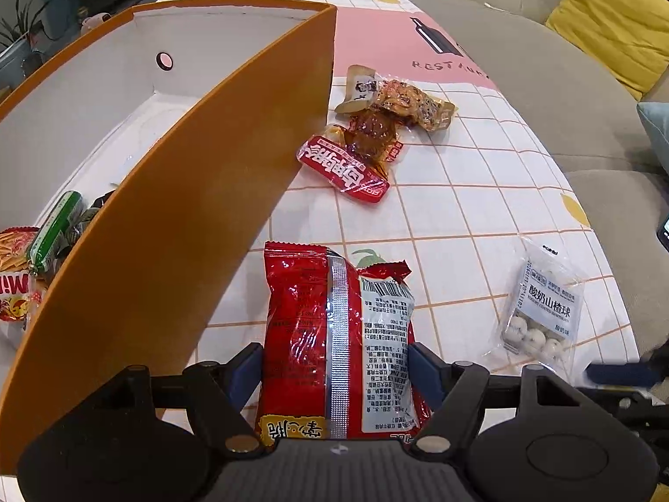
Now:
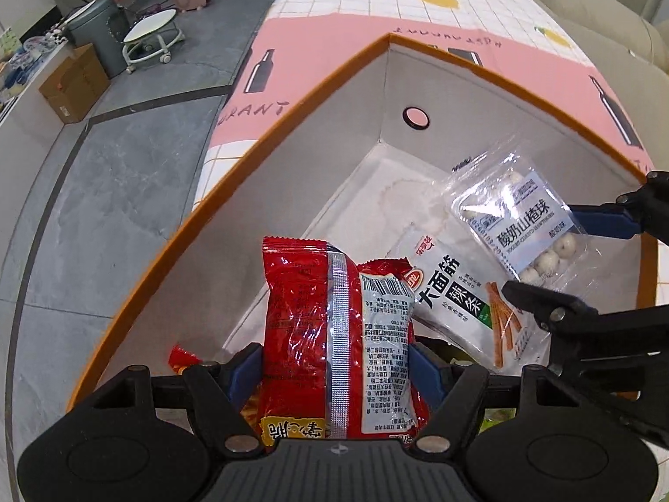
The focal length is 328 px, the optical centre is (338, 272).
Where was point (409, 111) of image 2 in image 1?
[160, 57]
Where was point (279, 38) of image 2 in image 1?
hidden
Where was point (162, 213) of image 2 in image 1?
hidden
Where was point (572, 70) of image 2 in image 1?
[393, 17]
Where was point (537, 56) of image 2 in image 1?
[350, 12]
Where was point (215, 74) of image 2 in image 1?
hidden
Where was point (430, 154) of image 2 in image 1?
[184, 87]
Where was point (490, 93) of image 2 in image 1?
[193, 15]
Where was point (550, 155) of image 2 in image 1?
[248, 38]
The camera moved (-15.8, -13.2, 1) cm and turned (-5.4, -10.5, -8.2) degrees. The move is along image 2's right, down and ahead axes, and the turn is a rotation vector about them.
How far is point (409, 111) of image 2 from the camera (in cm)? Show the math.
Same point in image 1: (160, 57)
Lens distortion: too large to triangulate
Depth ≈ 23.4 cm
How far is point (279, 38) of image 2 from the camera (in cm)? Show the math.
Same point in image 1: hidden, so can't triangulate
Depth ≈ 37.4 cm
